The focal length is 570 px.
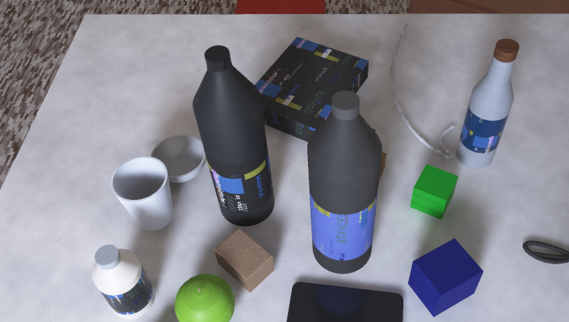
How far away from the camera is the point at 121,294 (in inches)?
29.40

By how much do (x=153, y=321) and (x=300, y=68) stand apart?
0.513 m

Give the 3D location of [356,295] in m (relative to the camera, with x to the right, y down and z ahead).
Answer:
(0.101, 0.188, 0.797)

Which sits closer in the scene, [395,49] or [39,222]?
[39,222]

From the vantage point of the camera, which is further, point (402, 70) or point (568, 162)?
point (402, 70)

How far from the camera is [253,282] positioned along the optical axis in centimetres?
80.7

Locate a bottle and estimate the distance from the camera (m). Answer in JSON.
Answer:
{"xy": [343, 186], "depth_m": 0.661}

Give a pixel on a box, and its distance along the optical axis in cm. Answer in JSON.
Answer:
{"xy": [245, 259], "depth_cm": 80.4}

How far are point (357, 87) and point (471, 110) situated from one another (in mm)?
250

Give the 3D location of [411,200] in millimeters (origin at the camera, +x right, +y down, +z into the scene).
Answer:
(196, 61, 879)

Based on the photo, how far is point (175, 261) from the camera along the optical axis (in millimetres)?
858

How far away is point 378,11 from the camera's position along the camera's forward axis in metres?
2.456

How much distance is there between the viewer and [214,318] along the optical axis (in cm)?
73.7

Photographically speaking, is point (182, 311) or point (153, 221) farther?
point (153, 221)

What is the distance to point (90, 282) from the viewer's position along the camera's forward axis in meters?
0.846

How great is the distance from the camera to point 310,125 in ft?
3.141

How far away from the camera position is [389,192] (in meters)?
0.913

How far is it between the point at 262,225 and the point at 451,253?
28.9 cm

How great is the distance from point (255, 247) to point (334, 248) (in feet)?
0.383
